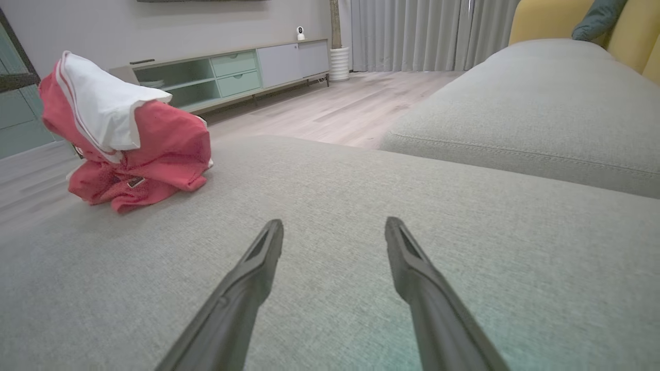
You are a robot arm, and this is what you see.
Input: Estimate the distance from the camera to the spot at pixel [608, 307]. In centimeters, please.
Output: 11.5 cm
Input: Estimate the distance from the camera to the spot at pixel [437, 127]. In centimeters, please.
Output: 46.7 cm
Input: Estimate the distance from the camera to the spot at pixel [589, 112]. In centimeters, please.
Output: 40.3 cm
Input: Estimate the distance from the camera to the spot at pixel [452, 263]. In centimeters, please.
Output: 15.0 cm
